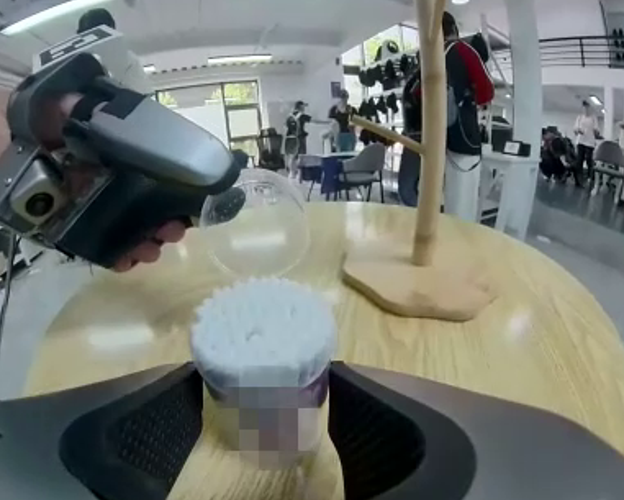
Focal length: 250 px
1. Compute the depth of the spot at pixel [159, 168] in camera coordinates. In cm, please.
8.4 centimeters
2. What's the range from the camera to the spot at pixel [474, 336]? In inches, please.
6.5 inches
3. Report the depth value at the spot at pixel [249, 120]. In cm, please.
492.5 centimeters
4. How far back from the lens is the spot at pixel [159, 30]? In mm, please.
2608 millimeters
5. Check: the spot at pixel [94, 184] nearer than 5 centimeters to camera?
No
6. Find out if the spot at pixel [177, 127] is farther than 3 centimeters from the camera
Yes
